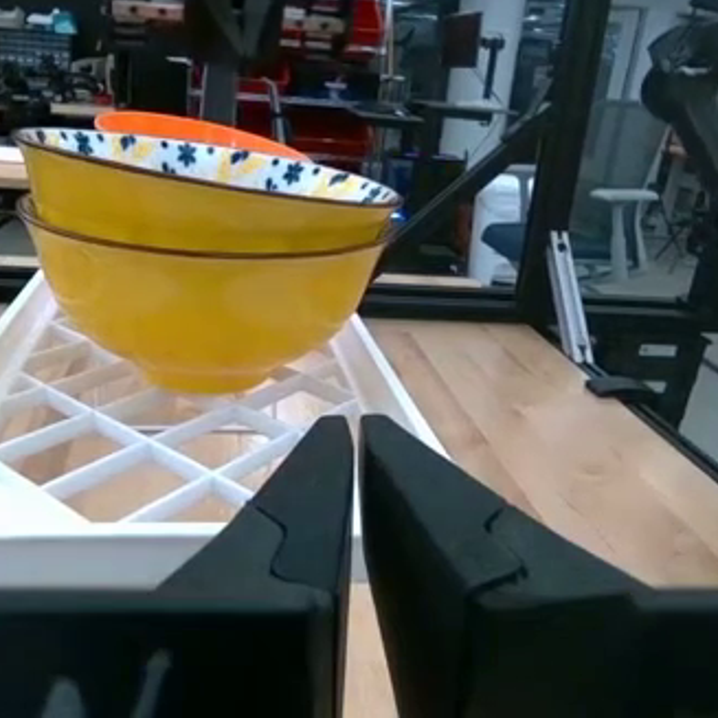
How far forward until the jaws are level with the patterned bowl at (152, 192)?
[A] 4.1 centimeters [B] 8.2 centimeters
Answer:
[B]
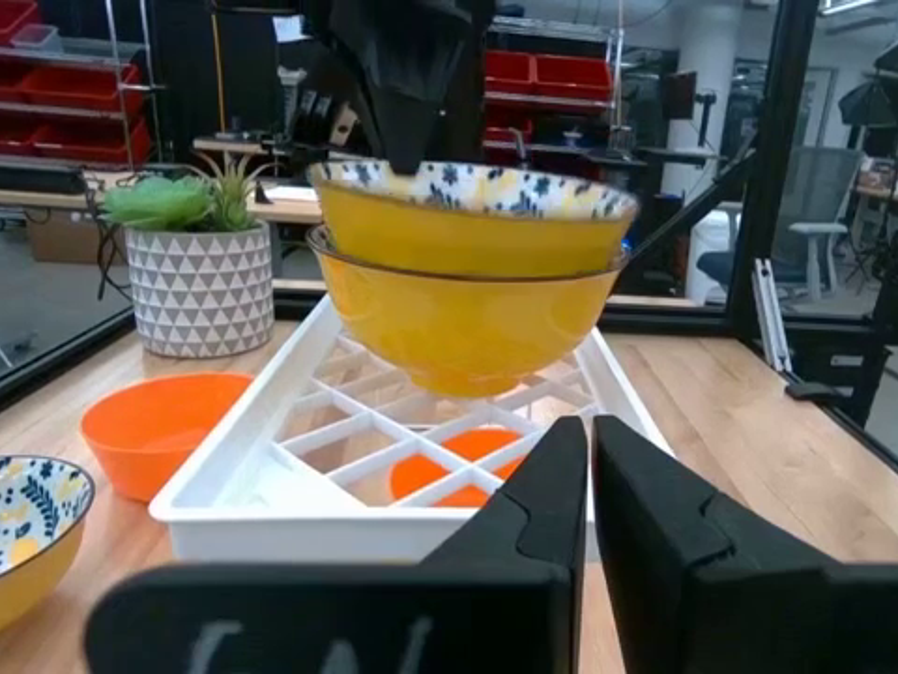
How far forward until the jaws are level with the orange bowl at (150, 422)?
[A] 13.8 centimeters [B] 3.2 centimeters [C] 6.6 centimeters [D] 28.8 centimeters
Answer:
[D]
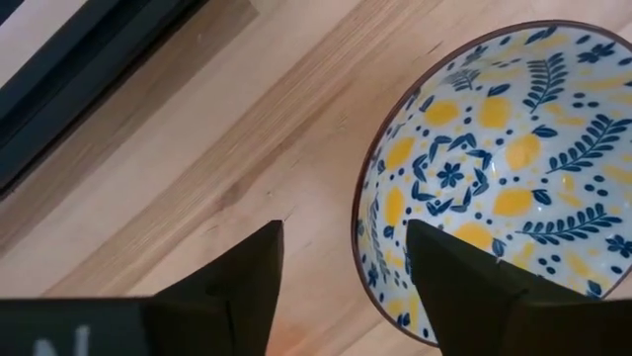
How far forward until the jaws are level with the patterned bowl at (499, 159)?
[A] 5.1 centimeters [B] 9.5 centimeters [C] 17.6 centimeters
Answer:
[A]
